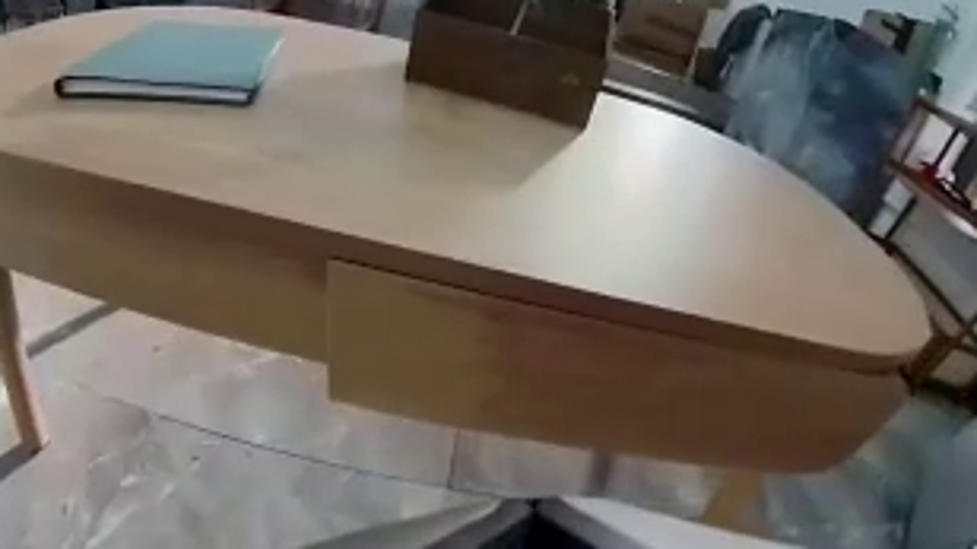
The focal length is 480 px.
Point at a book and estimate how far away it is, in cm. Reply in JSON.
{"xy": [169, 61], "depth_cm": 32.3}
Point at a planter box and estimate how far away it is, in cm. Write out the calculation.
Pixel: (493, 42)
Opposite edges: (416, 18), (603, 69)
Span in the image = √((603 - 416)² + (69 - 18)²) = 194 px
True span ≈ 18.4 cm
Depth = focal length · true span / span in the image = 480 · 18.4 / 194 = 45.5 cm
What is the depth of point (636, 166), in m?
0.411
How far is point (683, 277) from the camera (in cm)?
26.7
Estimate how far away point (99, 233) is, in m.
0.246
